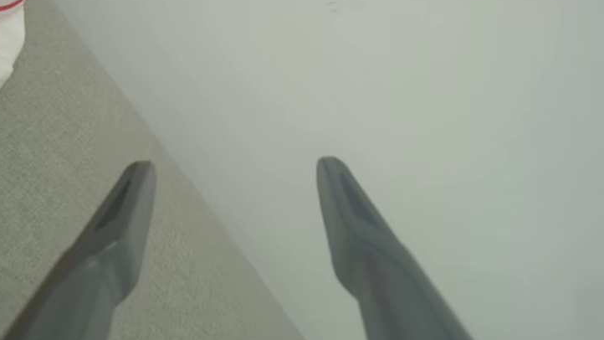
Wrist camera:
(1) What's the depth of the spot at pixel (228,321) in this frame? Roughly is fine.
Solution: 39 centimeters.
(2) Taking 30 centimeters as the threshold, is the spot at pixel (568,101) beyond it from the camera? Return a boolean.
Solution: True
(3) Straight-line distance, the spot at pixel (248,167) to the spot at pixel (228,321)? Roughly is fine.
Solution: 33 centimeters.
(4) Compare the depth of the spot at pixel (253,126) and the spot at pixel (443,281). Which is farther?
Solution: The spot at pixel (443,281).
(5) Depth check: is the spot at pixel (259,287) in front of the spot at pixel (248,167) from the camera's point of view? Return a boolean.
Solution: True
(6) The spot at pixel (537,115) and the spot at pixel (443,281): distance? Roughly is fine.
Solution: 36 centimeters.
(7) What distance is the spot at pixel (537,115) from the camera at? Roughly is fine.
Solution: 69 centimeters.
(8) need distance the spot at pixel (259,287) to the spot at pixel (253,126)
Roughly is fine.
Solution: 26 centimeters.
